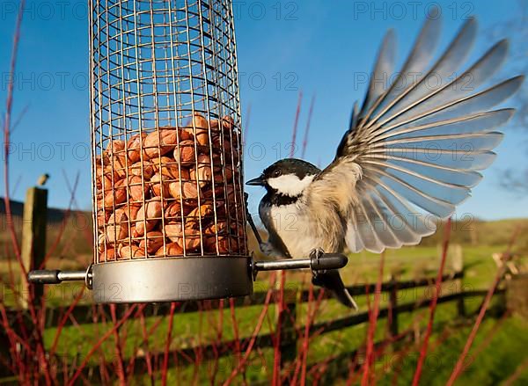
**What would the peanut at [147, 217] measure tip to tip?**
That's around 0.016 metres.

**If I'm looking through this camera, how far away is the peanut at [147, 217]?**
Maybe 0.300 metres.

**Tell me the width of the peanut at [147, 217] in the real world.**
Something like 0.008 metres.

